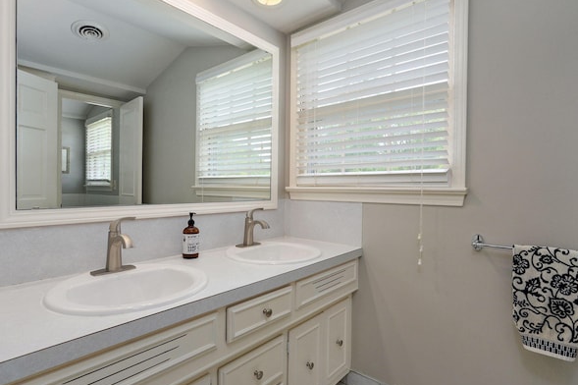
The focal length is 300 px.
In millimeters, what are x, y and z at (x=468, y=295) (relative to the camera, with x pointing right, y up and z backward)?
(827, -473, -1423)

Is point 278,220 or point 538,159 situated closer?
point 538,159

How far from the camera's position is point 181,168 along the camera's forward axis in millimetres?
1534

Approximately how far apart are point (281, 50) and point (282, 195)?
0.98 meters

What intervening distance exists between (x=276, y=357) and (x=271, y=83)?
1.55 m

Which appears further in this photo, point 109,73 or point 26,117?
point 109,73

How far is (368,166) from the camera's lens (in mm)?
1725

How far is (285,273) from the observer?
1.24 meters

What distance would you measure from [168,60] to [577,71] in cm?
171

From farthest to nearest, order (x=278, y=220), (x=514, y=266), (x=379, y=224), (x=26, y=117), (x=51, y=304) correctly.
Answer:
(x=278, y=220) → (x=379, y=224) → (x=514, y=266) → (x=26, y=117) → (x=51, y=304)

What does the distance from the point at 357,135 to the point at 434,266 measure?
80cm

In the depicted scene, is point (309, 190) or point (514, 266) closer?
point (514, 266)

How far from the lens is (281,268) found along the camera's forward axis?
128cm

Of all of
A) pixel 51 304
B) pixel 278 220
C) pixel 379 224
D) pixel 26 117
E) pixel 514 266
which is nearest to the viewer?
pixel 51 304

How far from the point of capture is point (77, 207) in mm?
1167

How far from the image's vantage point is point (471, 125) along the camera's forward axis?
1406 millimetres

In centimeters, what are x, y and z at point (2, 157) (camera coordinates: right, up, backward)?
(-95, 11, -99)

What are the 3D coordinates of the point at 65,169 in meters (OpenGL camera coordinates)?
(-0.85, 0.09, -1.15)

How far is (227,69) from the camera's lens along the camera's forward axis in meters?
1.74

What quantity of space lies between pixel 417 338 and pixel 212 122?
1567mm

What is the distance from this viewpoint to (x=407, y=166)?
1.58m

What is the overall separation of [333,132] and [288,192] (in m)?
0.52

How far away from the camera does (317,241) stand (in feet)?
6.39
